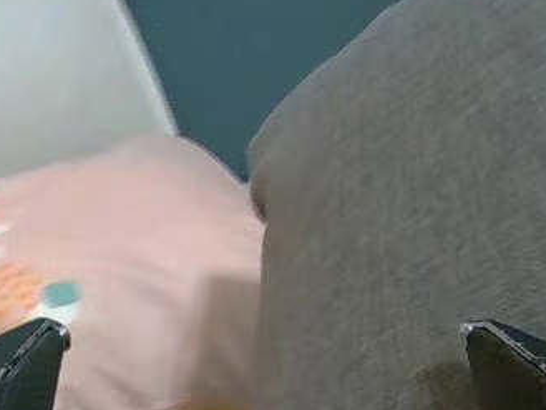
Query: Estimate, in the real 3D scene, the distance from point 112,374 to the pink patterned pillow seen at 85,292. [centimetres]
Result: 6.7cm
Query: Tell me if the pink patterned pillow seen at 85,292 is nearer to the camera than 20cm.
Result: no
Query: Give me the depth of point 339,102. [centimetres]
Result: 21.6cm
